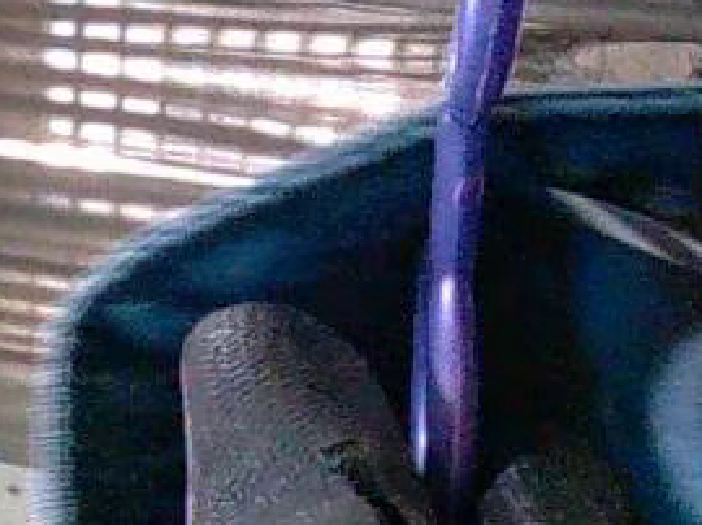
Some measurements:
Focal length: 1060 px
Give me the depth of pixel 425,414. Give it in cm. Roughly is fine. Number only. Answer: 8
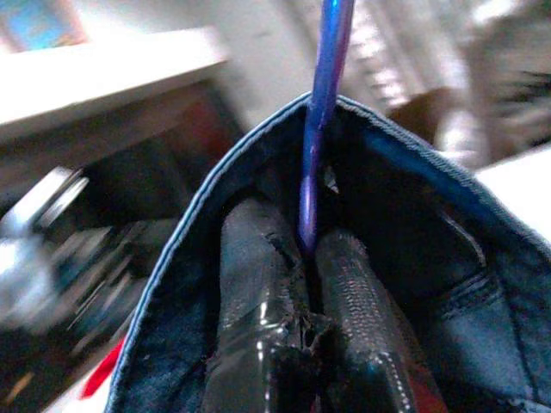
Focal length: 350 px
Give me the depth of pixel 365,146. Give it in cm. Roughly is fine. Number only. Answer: 9
